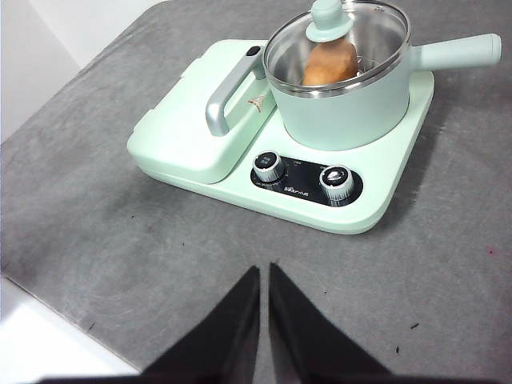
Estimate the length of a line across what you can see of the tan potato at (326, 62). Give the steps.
Physical span ≈ 5.6 cm
Opposite edges: (306, 68), (356, 55)
Apparent span = √((356 − 306)² + (68 − 55)²) = 52 px
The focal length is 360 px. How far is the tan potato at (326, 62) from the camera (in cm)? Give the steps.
Depth = focal length × physical span ÷ apparent span = 360 × 5.6 ÷ 52 = 38.8 cm
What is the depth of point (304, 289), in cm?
38.5
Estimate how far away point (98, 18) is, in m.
1.262
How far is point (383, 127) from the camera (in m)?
0.397
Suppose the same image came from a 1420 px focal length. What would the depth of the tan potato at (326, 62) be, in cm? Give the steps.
Depth = focal length × physical span ÷ apparent span = 1420 × 5.6 ÷ 52 = 152.9 cm
